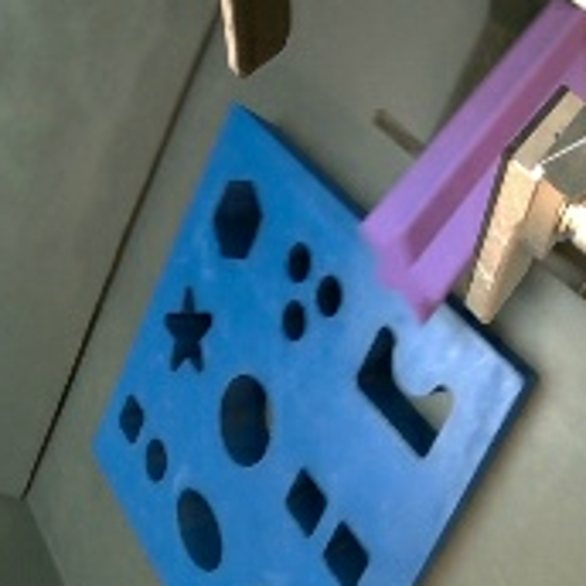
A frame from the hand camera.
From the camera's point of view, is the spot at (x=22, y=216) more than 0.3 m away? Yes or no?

Yes

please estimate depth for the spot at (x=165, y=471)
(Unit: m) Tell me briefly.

The spot at (x=165, y=471) sits about 0.398 m away.

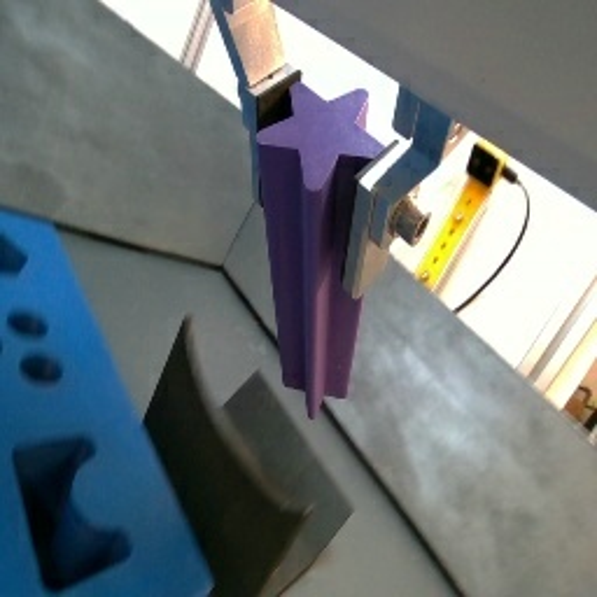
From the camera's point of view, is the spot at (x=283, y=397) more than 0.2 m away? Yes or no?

Yes

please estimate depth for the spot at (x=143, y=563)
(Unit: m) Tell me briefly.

The spot at (x=143, y=563) sits about 0.141 m away.

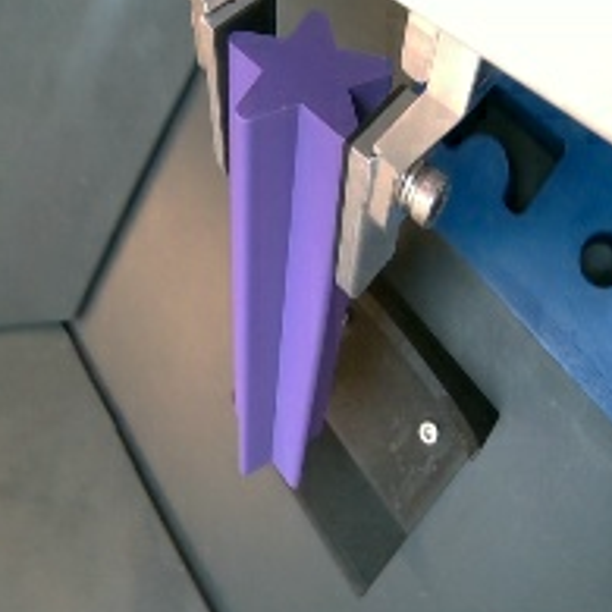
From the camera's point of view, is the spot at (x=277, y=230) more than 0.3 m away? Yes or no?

No

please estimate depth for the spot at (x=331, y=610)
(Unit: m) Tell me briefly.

The spot at (x=331, y=610) sits about 0.327 m away.

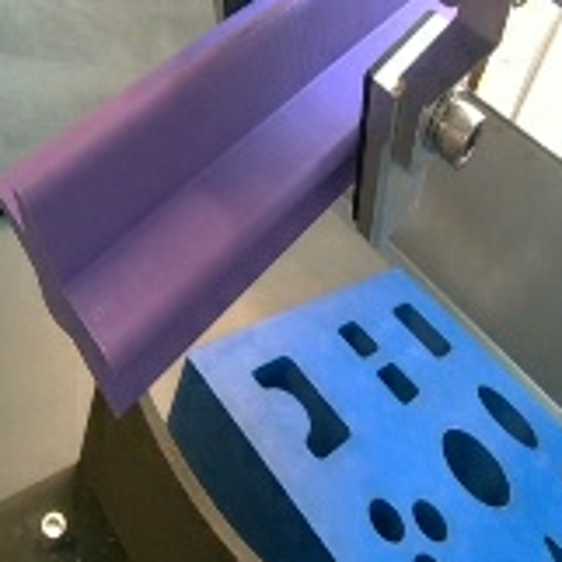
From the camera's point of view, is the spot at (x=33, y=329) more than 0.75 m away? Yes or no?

No

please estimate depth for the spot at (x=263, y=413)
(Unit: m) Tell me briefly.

The spot at (x=263, y=413) sits about 0.267 m away.

